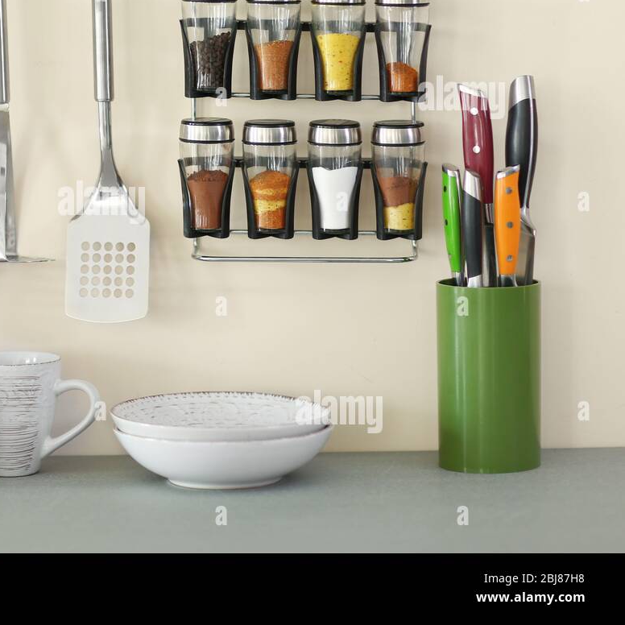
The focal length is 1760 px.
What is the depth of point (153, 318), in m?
1.664
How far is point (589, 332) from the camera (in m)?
1.662
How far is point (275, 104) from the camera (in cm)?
164.7
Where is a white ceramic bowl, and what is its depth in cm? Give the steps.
Position in the image: (224, 458)
Edge pixels: (134, 458), (318, 453)
Apparent size = sqrt((318 - 134)**2 + (458 - 453)**2) = 184 px
True size ~ 15.7 cm
Depth = focal length * true size / apparent size = 1760 * 15.7 / 184 = 150.2 cm
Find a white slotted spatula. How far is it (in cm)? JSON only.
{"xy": [105, 216], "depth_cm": 164.0}
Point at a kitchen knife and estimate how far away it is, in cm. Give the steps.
Position in the image: (526, 162)
Edge pixels: (521, 76), (526, 283)
Apparent size = sqrt((526 - 521)**2 + (283 - 76)**2) = 207 px
True size ~ 18.8 cm
Depth = focal length * true size / apparent size = 1760 * 18.8 / 207 = 159.8 cm
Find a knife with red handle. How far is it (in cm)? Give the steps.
Position in the image: (481, 164)
Edge pixels: (472, 88), (493, 283)
Apparent size = sqrt((493 - 472)**2 + (283 - 88)**2) = 196 px
True size ~ 17.7 cm
Depth = focal length * true size / apparent size = 1760 * 17.7 / 196 = 158.9 cm
